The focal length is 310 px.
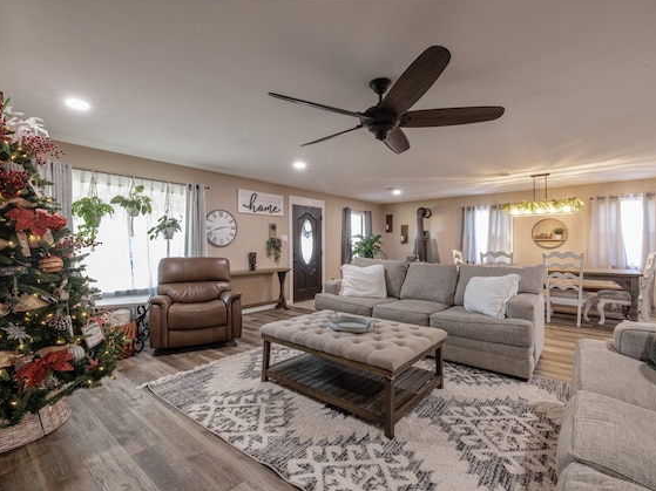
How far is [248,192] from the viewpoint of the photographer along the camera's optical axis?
5344mm

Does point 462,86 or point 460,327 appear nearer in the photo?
point 462,86

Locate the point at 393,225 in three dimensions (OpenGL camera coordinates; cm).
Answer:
(180, 54, -840)

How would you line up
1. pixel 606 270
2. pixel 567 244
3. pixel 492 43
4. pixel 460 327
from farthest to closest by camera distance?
pixel 567 244
pixel 606 270
pixel 460 327
pixel 492 43

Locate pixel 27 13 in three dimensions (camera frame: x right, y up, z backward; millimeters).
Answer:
(-1509, 1168, -1588)

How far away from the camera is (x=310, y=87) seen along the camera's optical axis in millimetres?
2279

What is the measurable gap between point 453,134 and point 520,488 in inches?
114

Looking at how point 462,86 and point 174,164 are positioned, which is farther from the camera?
point 174,164

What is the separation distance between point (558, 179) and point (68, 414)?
6.98 meters

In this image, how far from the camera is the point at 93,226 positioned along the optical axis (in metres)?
3.31

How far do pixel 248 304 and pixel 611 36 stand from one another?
518cm

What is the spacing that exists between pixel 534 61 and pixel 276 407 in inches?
113

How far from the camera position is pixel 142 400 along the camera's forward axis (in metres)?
2.38

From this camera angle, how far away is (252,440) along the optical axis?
189cm

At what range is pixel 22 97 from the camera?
8.20 feet

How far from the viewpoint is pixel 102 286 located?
378cm

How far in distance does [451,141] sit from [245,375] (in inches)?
125

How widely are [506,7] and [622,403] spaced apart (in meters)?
1.90

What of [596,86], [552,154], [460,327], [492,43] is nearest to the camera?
[492,43]

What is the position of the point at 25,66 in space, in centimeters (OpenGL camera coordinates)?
(-197, 117, -205)

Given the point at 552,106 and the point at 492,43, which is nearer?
the point at 492,43

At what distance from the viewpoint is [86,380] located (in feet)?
6.78

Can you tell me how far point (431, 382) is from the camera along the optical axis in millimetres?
2354
